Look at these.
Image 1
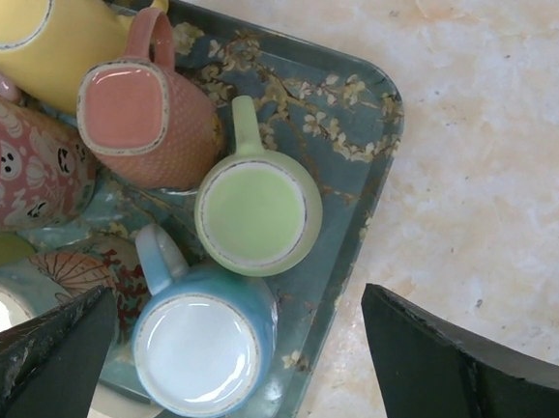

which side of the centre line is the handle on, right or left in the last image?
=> Left
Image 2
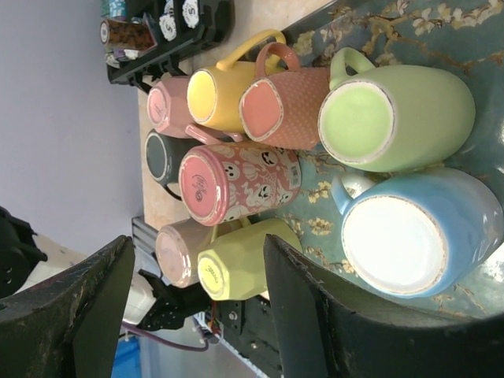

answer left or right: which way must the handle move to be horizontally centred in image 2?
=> Left
